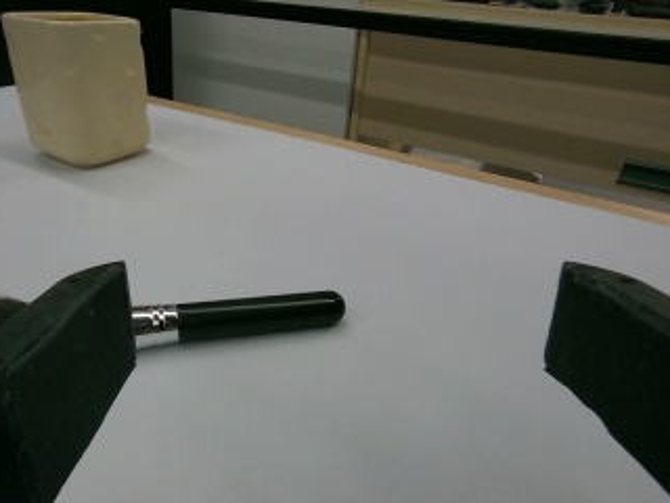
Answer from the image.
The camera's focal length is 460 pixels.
Pixel (386, 70) sits 1.469 metres from the camera.
The distance between the lens and pixel (252, 93) is 1.666 metres.
Of pixel (269, 292) and pixel (246, 382), the one with the larger depth is pixel (269, 292).
Out of pixel (124, 22) and pixel (222, 300), closest to the camera is pixel (222, 300).
Pixel (26, 160) lies at roughly 0.363 metres from the camera.
The 3D distance between pixel (269, 292) and pixel (252, 93) comes to 1.572 metres.
